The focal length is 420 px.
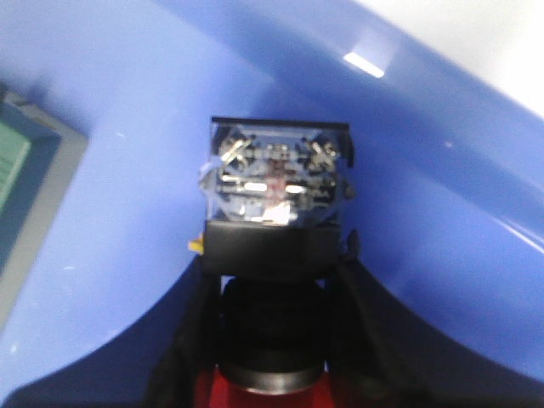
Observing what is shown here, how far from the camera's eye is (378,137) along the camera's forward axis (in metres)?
0.134

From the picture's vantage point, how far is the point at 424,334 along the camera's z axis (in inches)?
3.05

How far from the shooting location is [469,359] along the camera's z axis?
0.069 m

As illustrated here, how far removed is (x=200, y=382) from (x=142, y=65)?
4.03 inches

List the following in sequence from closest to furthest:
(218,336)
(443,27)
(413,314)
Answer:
(413,314) < (218,336) < (443,27)

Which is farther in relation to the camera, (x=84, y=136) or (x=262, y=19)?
(x=84, y=136)

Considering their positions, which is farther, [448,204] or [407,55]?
[448,204]

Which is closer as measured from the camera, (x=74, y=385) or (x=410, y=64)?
(x=74, y=385)

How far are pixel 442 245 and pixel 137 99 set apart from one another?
0.115 m

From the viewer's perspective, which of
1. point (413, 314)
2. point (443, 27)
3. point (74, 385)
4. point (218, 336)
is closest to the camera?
point (74, 385)

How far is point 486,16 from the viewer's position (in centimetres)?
13.2

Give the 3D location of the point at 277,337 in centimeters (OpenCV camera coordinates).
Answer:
(0.1, 3.7, 10.3)

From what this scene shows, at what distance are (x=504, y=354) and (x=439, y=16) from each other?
11.4cm

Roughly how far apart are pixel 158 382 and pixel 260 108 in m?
0.095

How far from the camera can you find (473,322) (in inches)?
5.58

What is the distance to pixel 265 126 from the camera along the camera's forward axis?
10.4 cm

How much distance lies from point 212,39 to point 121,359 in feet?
0.335

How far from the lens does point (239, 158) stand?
0.334 feet

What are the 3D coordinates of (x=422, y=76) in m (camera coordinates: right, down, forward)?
(0.038, -0.028, 0.106)

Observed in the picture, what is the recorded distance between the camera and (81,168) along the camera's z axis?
0.498ft

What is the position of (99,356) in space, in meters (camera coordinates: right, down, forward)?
(-0.029, 0.029, 0.071)

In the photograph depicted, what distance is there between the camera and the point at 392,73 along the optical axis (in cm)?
10.7

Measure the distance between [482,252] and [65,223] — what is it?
0.147 meters
